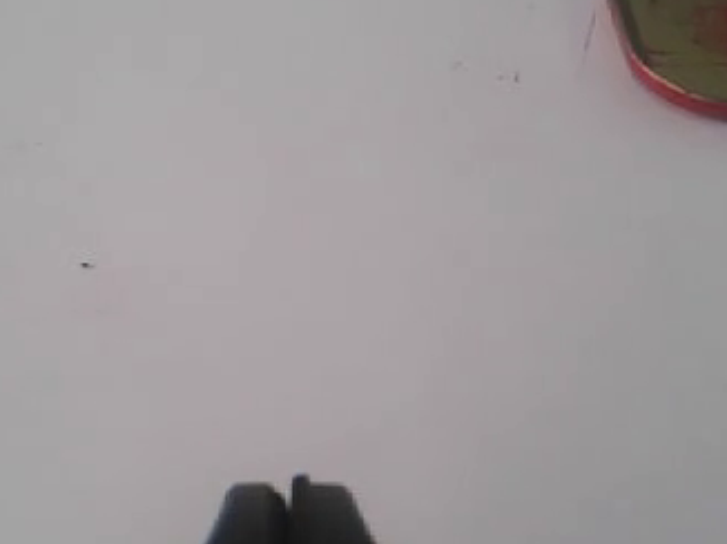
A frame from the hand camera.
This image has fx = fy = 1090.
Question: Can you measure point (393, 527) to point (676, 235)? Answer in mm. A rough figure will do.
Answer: 116 mm

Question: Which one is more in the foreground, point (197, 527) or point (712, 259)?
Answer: Point (197, 527)

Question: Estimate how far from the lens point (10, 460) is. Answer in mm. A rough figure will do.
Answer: 236 mm

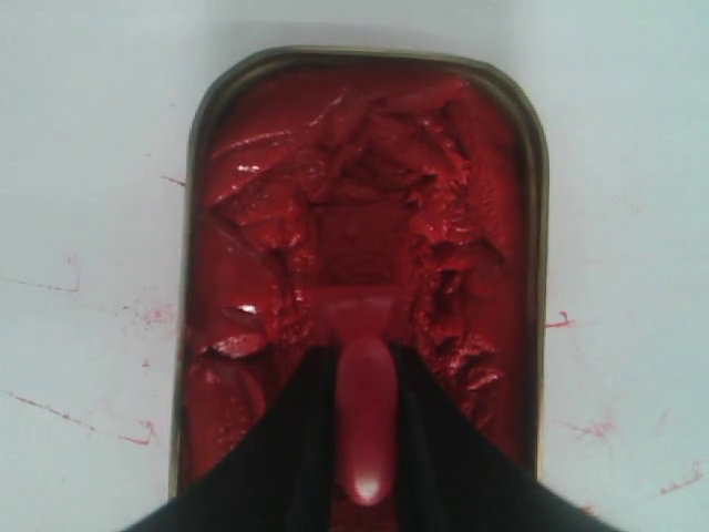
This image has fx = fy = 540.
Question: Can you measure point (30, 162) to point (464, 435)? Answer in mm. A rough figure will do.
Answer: 113 mm

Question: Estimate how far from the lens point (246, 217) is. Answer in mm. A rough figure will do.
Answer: 114 mm

